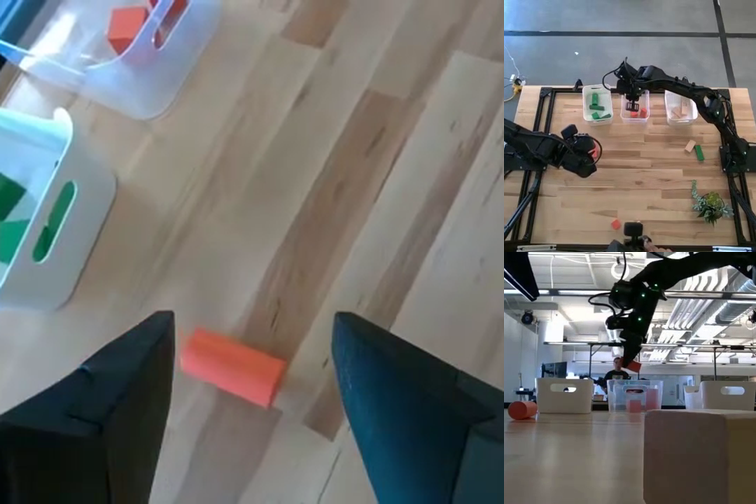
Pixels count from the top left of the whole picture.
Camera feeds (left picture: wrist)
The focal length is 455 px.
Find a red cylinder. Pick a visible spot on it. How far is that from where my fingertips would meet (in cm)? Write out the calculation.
Where the fingertips would meet: at (262, 335), depth ~ 11.0 cm
Red cylinder: at (233, 367), depth ~ 27.6 cm
Forward = object depth - fingertip depth = 27.6 - 11.0 = 16.6 cm
Right of the fingertips ~ -0.2 cm
Down from the fingertips ~ 4.9 cm
Straight-line distance = sqrt(forward**2 + right**2 + down**2) = sqrt(16.6**2 + (-0.2)**2 + 4.9**2) = 17.3 cm
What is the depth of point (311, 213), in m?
0.316
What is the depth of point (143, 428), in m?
0.074
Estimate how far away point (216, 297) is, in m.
0.318
